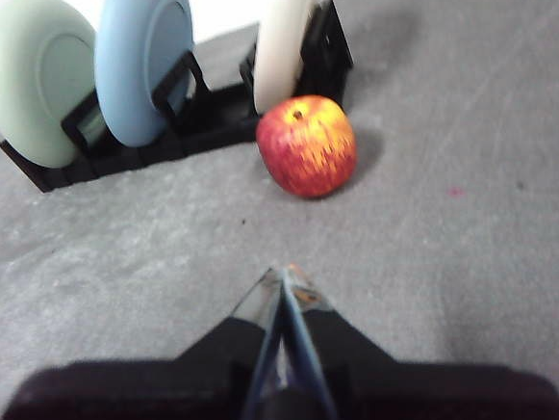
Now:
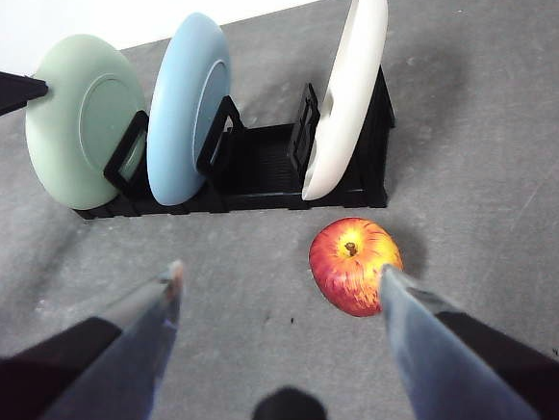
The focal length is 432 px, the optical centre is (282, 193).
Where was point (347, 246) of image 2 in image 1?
[294, 114]
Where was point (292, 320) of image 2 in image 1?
[244, 221]
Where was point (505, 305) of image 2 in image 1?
[464, 162]
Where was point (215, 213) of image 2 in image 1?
[173, 159]
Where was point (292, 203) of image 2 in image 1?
[249, 130]
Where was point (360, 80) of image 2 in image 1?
out of view
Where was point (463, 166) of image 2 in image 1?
[417, 78]
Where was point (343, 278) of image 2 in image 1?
[287, 136]
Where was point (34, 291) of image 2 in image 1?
out of view
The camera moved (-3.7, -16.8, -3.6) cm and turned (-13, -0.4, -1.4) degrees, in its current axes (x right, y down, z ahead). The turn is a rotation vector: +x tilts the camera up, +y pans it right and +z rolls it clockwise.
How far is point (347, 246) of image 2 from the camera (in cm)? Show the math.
Same point in image 1: (294, 114)
Lens distortion: small
Without the rotation = (294, 114) rotated by (13, 0.4, 1.4) degrees = (301, 7)
Parallax in y = 7 − 246 = -239 px
Pixels from centre = 7 − 193 = -186 px
Depth = (focal length × move down − pixels from centre × move ahead) ÷ parallax = (432 × (-16.8) − (-186) × (-3.6)) ÷ (-239) = (-7257.6 − 669.6) ÷ (-239) = -7927.2 ÷ (-239) = 33.2 cm
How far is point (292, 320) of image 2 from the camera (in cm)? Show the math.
Same point in image 1: (244, 221)
Lens distortion: small
Without the rotation = (244, 221) rotated by (13, 0.4, 1.4) degrees = (247, 121)
Parallax in y = 121 − 320 = -199 px
Pixels from centre = 121 − 193 = -72 px
Depth = (focal length × move down − pixels from centre × move ahead) ÷ parallax = (432 × (-16.8) − (-72) × (-3.6)) ÷ (-199) = (-7257.6 − 259.2) ÷ (-199) = -7516.8 ÷ (-199) = 37.8 cm
